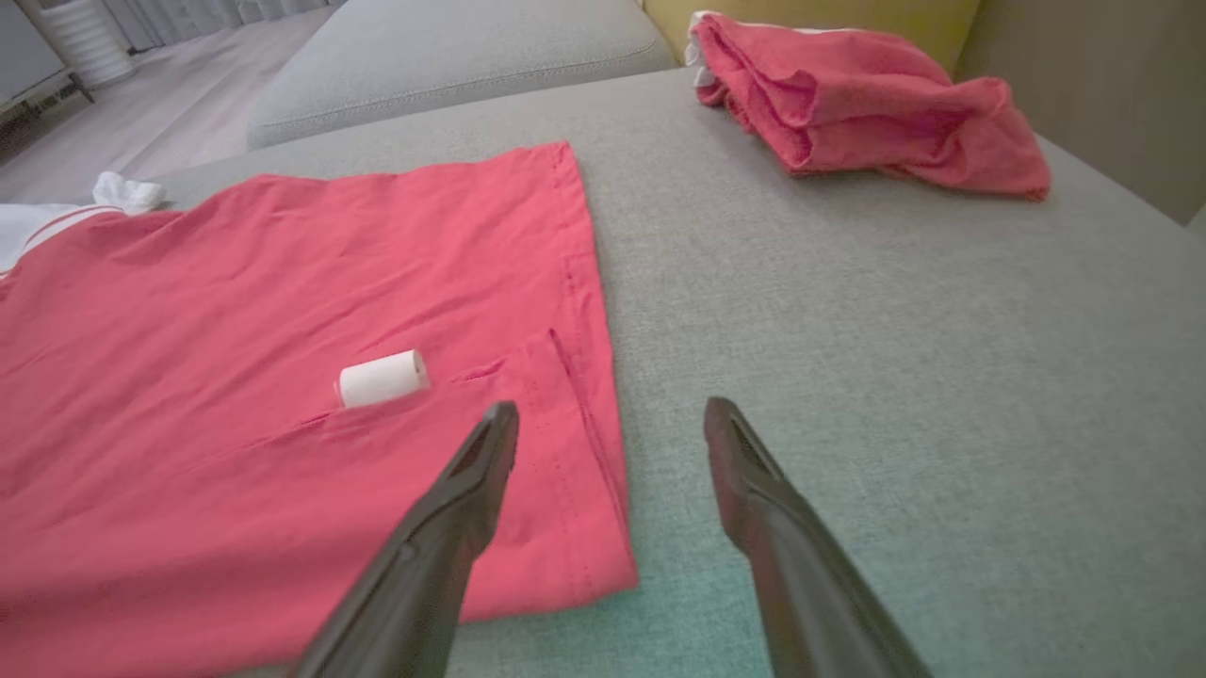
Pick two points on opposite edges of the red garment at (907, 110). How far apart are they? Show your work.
True span ≈ 18.4 cm
Edge pixels: (699, 87), (1027, 124)
Apparent span = √((1027 - 699)² + (124 - 87)²) = 330 px
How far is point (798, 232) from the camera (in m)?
0.214
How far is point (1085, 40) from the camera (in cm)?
40.8
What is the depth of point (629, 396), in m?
0.169
